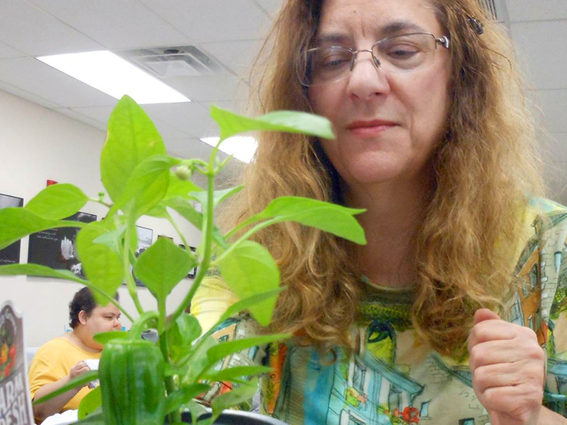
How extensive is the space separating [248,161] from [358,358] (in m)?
0.37

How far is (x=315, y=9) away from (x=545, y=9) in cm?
232

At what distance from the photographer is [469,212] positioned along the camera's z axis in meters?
0.83

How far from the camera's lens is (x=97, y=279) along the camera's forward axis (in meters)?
0.40

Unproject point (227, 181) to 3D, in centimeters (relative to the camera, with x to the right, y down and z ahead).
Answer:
(-12, -7, 129)

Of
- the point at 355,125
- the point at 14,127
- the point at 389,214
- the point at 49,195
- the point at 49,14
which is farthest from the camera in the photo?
the point at 14,127

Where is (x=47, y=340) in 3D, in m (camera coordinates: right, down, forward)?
(-1.77, 0.96, 4.59)

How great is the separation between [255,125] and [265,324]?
0.60ft

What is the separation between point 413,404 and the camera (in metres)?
0.78

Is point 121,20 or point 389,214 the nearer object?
point 389,214

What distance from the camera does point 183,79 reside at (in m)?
3.95

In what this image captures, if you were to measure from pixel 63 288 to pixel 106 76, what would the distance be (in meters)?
1.76

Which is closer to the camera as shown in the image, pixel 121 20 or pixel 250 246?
pixel 250 246

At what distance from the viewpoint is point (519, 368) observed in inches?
22.8

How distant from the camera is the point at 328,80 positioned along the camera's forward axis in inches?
31.3

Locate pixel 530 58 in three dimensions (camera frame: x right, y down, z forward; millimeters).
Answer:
(1382, -861, 3370)

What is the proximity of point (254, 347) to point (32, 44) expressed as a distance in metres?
3.18

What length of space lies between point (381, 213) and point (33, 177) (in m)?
4.21

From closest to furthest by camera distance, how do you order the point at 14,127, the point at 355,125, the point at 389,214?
1. the point at 355,125
2. the point at 389,214
3. the point at 14,127

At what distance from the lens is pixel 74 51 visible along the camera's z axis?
3.53m

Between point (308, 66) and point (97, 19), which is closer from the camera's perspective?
point (308, 66)

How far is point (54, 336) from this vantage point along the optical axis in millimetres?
4699

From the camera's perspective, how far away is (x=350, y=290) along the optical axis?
32.7 inches
